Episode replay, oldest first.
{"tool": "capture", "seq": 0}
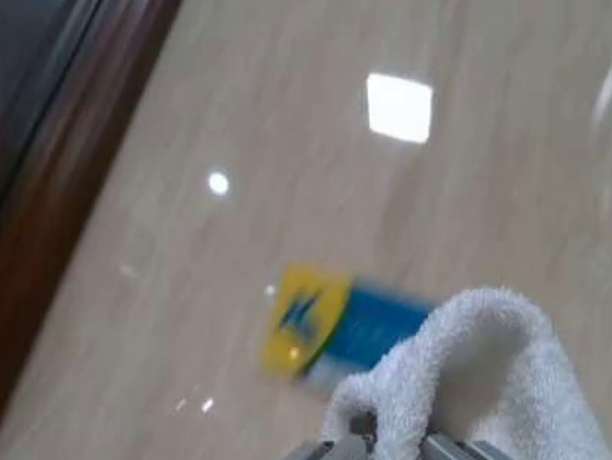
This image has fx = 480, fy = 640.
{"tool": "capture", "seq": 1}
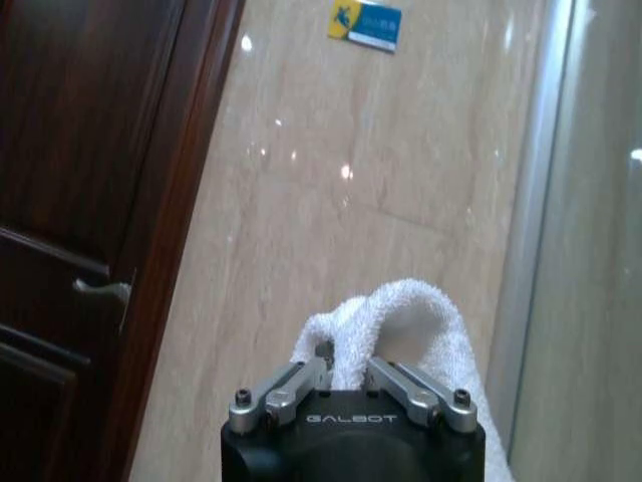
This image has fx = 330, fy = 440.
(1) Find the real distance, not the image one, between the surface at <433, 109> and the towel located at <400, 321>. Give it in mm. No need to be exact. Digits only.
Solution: 443
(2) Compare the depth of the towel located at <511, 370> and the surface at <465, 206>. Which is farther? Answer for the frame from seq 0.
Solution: surface at <465, 206>
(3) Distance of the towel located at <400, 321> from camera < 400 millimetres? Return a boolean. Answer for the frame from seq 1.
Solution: True
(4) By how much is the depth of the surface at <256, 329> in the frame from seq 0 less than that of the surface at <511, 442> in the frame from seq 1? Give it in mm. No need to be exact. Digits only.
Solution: 134
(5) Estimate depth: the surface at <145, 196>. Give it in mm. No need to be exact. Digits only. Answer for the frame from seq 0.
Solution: 356
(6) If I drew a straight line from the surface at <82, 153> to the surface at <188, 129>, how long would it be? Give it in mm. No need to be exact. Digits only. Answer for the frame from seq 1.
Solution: 311
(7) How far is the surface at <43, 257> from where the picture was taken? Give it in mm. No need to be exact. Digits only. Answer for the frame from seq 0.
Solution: 329
